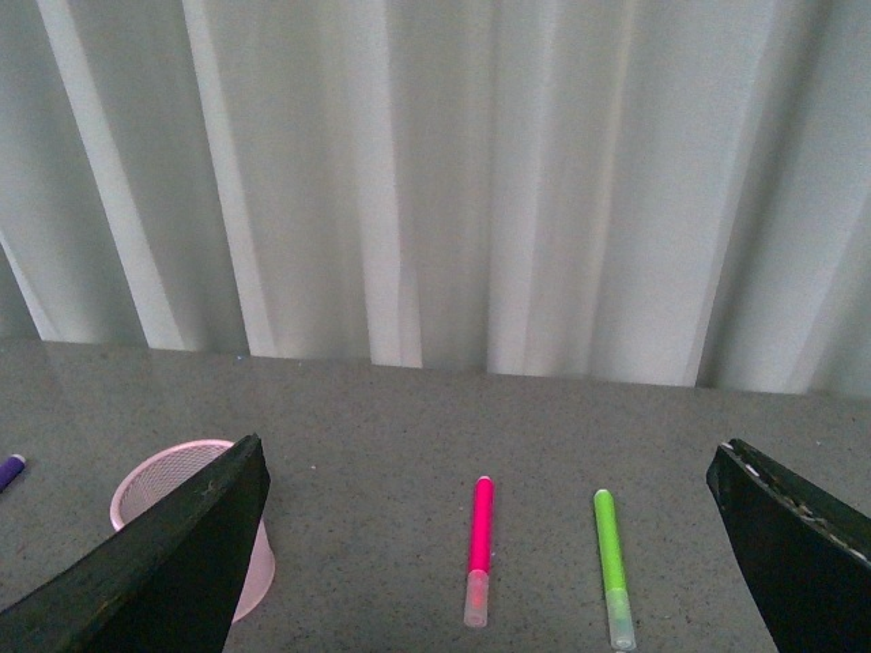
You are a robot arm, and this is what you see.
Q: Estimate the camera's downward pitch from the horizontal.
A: around 29°
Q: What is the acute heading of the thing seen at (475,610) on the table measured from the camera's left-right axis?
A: around 83°
